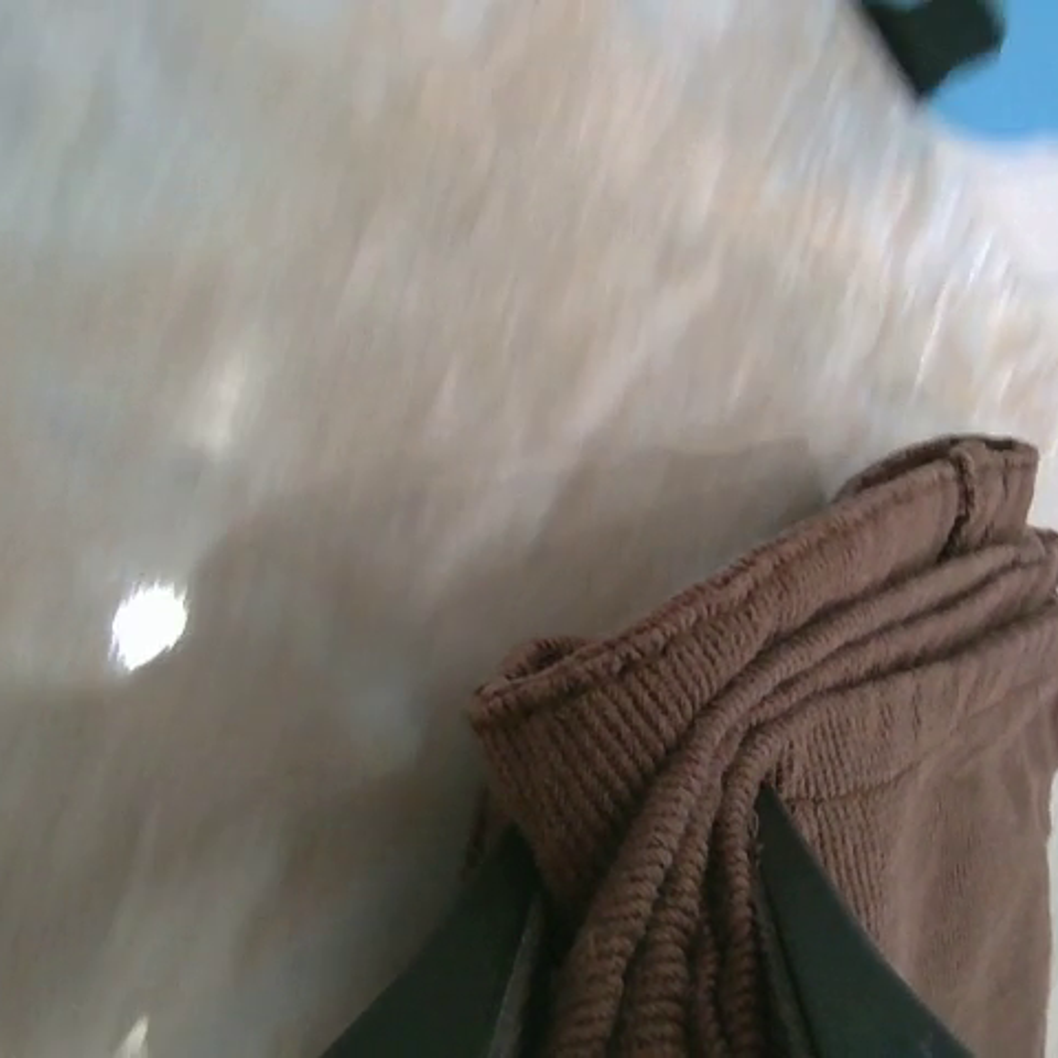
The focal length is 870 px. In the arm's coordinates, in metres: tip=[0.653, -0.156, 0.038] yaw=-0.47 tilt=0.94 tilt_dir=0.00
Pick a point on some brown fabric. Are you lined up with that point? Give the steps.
Brown fabric: pixel (884, 666)
Where the gripper would land if it went straight down: (481, 778)
Gap right in the picture ~ 0.064 m
Gap up in the picture ~ 0.007 m
Picture right, in the arm's axes = (cos(yaw), sin(yaw)) = (cos(-0.47), sin(-0.47)) = (0.892, -0.453)
Picture up, in the arm's axes = (-sin(yaw), cos(yaw)) = (0.453, 0.892)
Move = gap right * picture right + gap up * picture up = 0.064 * (0.892, -0.453) + 0.007 * (0.453, 0.892) = (0.060, -0.023) m
Goal = tip + move = (0.653, -0.156) + (0.060, -0.023) = (0.713, -0.179) m
Distance to move = sqrt(0.060**2 + (-0.023)**2) = 0.064 m
Lined up (within 0.02 m)? 0.064 >= 0.02, so no
